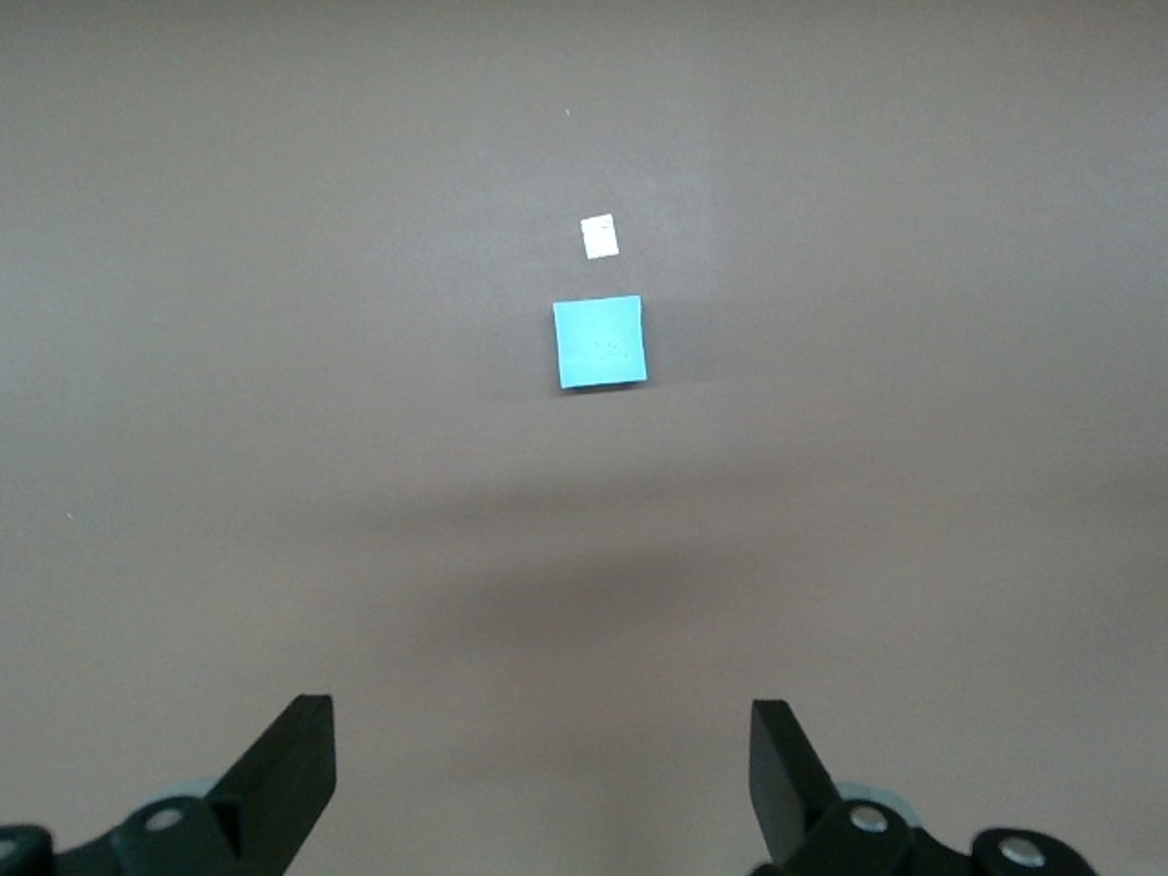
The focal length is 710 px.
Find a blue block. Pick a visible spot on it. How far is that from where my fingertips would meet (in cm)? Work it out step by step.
Where the fingertips would meet: at (545, 713), depth ≈ 16.4 cm
Blue block: at (597, 333), depth ≈ 53.7 cm
Forward = object depth − fingertip depth = 53.7 − 16.4 = 37.3 cm
Right of the fingertips ≈ 1.6 cm
Down from the fingertips ≈ -14.8 cm
Straight-line distance = √(forward² + right² + down²) = √(37.3² + 1.6² + (-14.8)²) = 40.2 cm
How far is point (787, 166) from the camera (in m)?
0.532
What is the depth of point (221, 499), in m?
0.563
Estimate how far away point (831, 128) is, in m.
0.529
